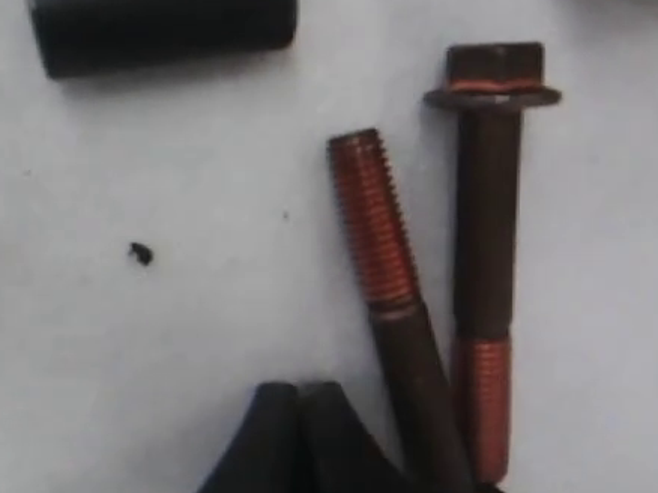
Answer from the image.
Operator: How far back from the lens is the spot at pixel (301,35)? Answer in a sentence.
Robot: The distance between the lens and the spot at pixel (301,35) is 11.6 cm.
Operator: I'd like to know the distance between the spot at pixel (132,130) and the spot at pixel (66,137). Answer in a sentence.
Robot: A straight line from the spot at pixel (132,130) to the spot at pixel (66,137) would be 1.0 cm long.
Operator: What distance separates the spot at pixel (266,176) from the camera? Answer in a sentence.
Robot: The spot at pixel (266,176) appears at a camera distance of 11.7 cm.
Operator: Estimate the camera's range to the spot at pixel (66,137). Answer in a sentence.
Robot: The camera sees the spot at pixel (66,137) at a depth of 10.7 cm.
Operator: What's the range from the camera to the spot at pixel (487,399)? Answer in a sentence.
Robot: The spot at pixel (487,399) has a depth from the camera of 12.7 cm.
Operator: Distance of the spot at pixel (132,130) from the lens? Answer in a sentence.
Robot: The camera sees the spot at pixel (132,130) at a depth of 11.0 cm.
